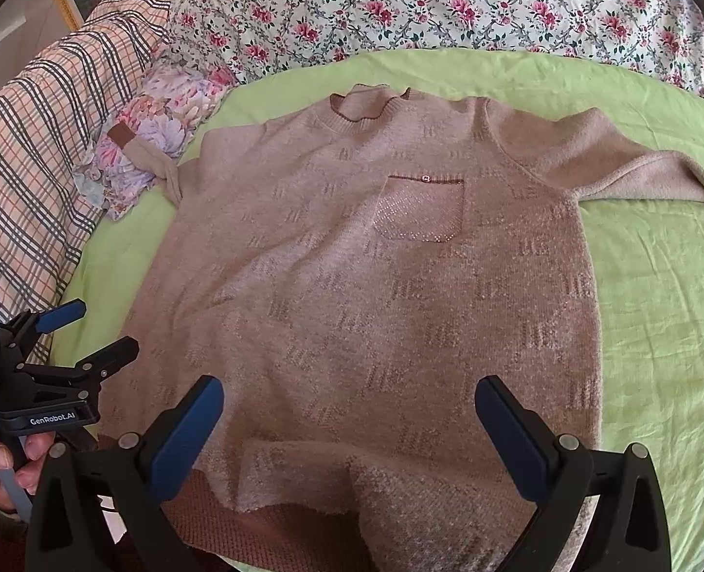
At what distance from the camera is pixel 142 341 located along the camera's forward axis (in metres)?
0.231

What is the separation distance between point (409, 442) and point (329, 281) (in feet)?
0.384

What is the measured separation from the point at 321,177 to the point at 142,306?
0.231 meters

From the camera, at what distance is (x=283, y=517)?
0.129 metres

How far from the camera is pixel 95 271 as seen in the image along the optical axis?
15.62 inches

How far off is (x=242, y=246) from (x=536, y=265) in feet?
0.791

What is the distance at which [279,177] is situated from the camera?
0.311m

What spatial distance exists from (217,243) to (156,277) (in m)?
0.086

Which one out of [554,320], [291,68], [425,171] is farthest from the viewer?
[291,68]

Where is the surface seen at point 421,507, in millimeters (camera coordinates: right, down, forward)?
(24, 76, 82)

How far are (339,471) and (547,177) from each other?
0.258m

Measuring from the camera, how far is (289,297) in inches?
8.10

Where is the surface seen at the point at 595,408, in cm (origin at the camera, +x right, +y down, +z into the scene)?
(11.1, 5.4, 9.5)

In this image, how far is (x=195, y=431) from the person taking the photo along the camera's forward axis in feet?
0.251

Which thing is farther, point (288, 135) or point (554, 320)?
point (288, 135)

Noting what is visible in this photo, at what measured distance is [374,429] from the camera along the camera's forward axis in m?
0.143

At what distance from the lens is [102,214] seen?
50.3 centimetres

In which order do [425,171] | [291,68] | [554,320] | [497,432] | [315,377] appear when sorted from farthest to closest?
[291,68]
[425,171]
[315,377]
[554,320]
[497,432]

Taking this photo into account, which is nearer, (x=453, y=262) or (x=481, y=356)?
(x=481, y=356)

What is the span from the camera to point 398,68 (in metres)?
0.373

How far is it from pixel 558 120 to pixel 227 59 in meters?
0.652

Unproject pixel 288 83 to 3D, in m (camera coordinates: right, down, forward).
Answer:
(-0.117, -0.380, 0.466)

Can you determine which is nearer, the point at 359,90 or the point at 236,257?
the point at 236,257
